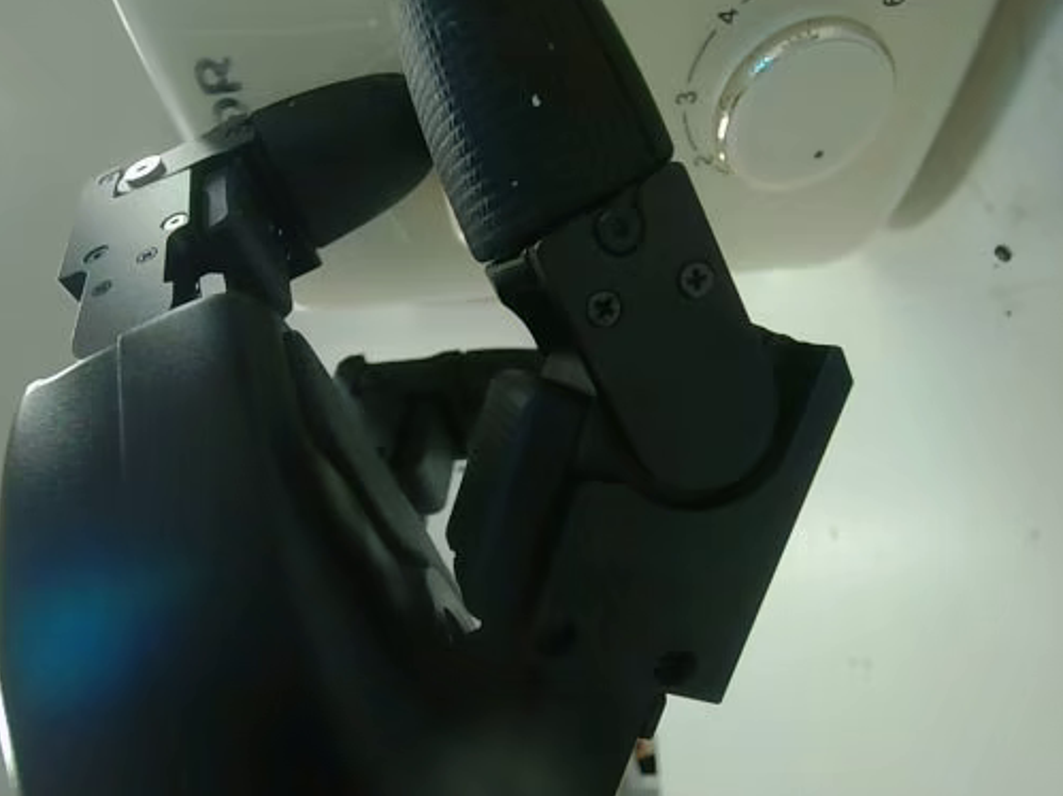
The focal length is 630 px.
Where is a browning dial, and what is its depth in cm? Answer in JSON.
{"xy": [804, 105], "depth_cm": 11.3}
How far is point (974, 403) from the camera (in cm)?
14.3
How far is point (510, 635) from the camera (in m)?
0.077
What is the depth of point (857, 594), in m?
0.203
